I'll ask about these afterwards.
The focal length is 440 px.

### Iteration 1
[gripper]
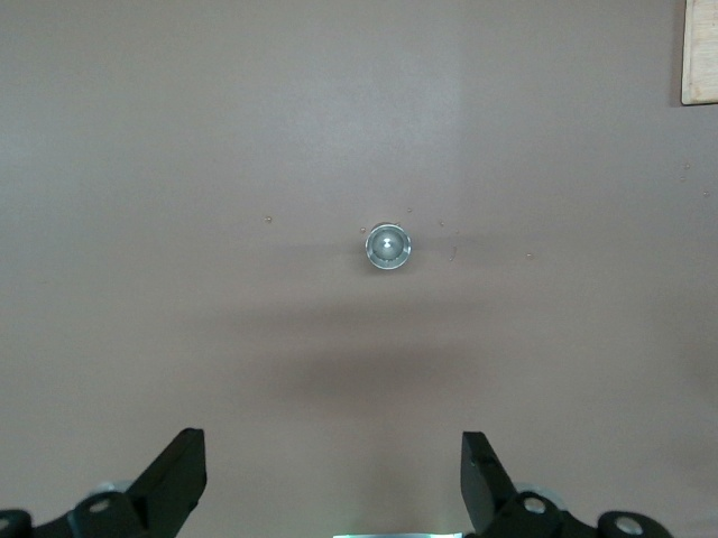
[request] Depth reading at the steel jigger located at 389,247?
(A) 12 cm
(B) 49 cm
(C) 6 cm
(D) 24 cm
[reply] B

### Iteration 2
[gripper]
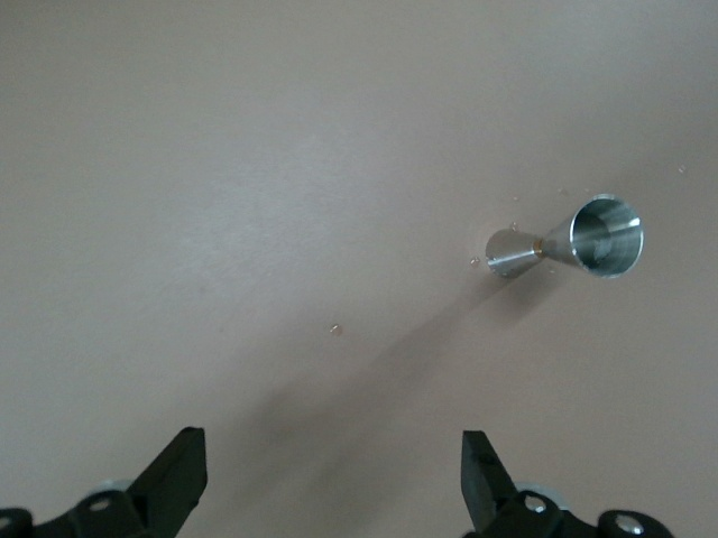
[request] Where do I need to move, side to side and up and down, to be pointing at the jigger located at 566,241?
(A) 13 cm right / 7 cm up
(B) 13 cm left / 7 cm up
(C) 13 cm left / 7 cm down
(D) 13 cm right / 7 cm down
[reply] A
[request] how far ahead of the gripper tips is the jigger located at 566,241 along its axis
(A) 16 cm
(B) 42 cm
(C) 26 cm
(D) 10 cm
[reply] D

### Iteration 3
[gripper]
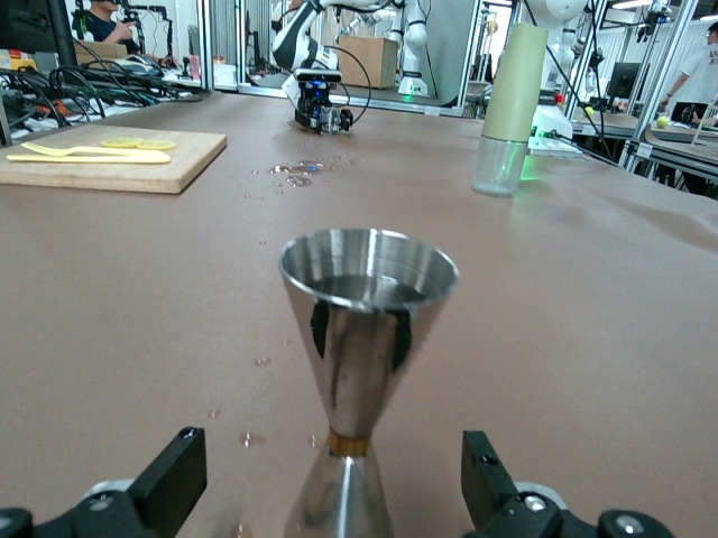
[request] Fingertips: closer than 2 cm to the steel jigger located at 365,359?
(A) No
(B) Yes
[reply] A

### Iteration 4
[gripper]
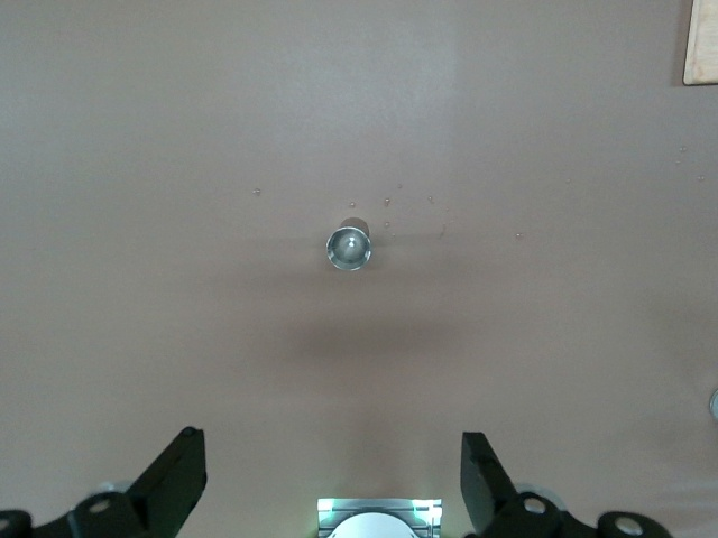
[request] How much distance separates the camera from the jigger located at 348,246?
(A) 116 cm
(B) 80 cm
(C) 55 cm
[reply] C
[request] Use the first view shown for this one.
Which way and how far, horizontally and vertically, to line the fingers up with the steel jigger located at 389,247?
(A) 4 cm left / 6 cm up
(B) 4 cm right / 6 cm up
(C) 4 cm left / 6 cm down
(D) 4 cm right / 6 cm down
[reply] B
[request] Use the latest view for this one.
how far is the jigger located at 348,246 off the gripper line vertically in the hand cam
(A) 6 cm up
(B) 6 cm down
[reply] A
